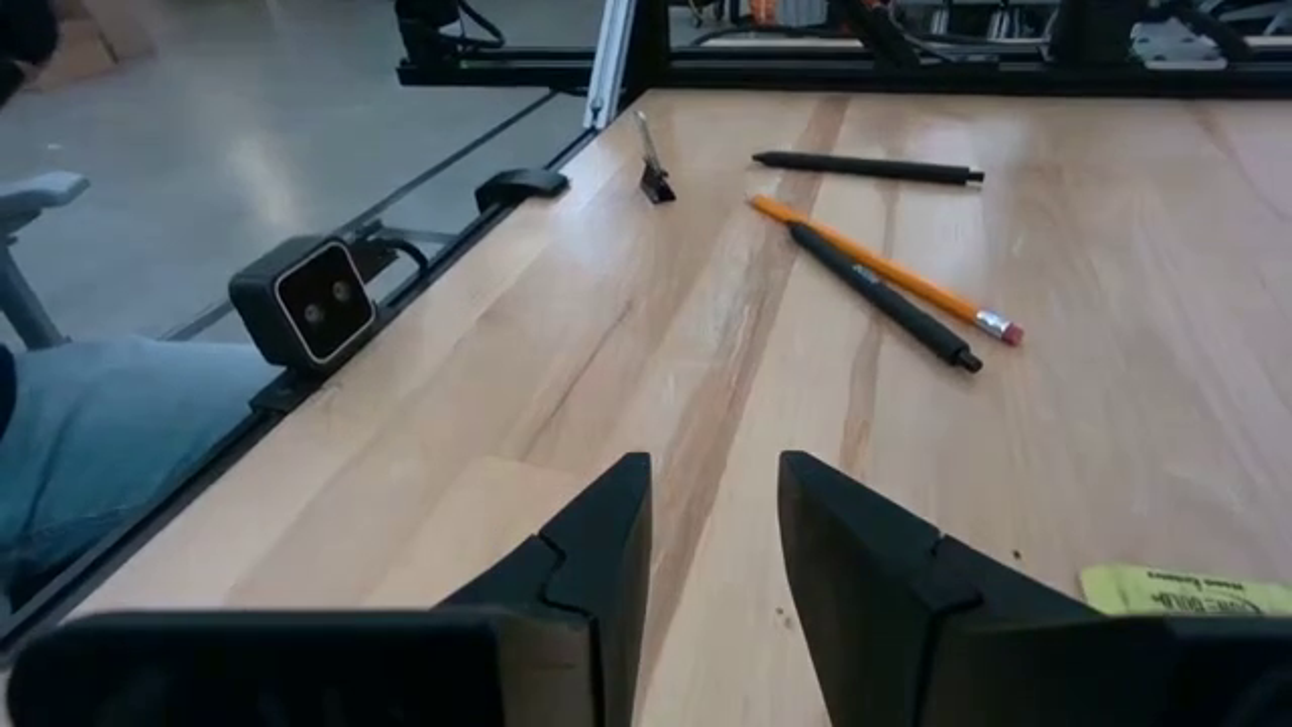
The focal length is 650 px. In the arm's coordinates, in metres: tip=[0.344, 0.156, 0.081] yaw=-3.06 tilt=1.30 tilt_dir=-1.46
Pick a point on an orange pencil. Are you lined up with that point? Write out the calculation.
Orange pencil: pixel (883, 267)
Where the gripper would land if it went straight down: below the image
Offset right in the image: about 0.096 m
Offset up in the image: about 0.210 m
Image right, in the arm's axes = (cos(yaw), sin(yaw)) = (cos(-3.06), sin(-3.06)) = (-0.997, -0.082)
Image up, in the arm's axes = (-sin(yaw), cos(yaw)) = (0.082, -0.997)
Move = offset right * image right + offset up * image up = 0.096 * (-0.997, -0.082) + 0.210 * (0.082, -0.997) = (-0.078, -0.217) m
New position = tip + move = (0.344, 0.156) + (-0.078, -0.217) = (0.266, -0.061) m
Length of the move = sqrt((-0.078)^2 + (-0.217)^2) = 0.231 m
Lined up (within 0.02 m)? 0.231 >= 0.02, so no
